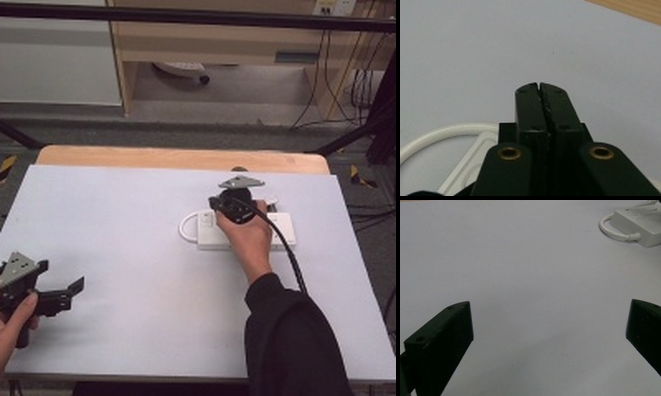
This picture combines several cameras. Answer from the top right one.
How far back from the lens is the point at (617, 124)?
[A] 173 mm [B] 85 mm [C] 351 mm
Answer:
A
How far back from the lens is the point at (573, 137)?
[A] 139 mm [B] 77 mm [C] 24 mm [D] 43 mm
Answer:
B
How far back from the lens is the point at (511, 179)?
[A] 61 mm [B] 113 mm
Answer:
A
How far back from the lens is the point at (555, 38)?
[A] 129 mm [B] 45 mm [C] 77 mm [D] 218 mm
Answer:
D
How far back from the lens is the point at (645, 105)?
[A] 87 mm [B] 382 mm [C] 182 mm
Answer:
C
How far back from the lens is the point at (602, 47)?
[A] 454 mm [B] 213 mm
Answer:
B
